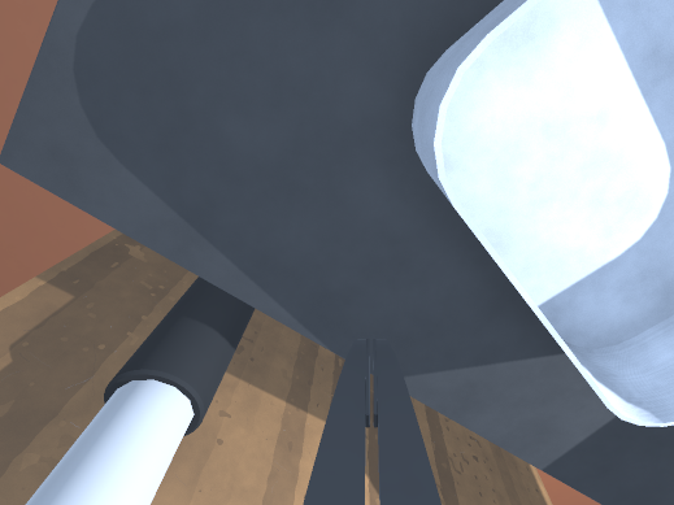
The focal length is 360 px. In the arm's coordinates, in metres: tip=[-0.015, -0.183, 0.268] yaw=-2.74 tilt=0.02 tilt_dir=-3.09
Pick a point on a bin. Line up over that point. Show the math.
Bin: pixel (634, 160)
Where the gripper would land: (365, 198)
Gap right in the picture ~ 0.203 m
Gap up in the picture ~ 0.028 m
Picture right, in the arm's axes = (cos(yaw), sin(yaw)) = (cos(-2.74), sin(-2.74)) = (-0.920, -0.391)
Picture up, in the arm's axes = (-sin(yaw), cos(yaw)) = (0.391, -0.920)
Move = gap right * picture right + gap up * picture up = 0.203 * (-0.920, -0.391) + 0.028 * (0.391, -0.920) = (-0.176, -0.105) m
New position = tip + move = (-0.015, -0.183) + (-0.176, -0.105) = (-0.191, -0.288) m
Distance to move = sqrt((-0.176)**2 + (-0.105)**2) = 0.205 m
Lined up already (within 0.02 m)? 0.205 >= 0.02, so no
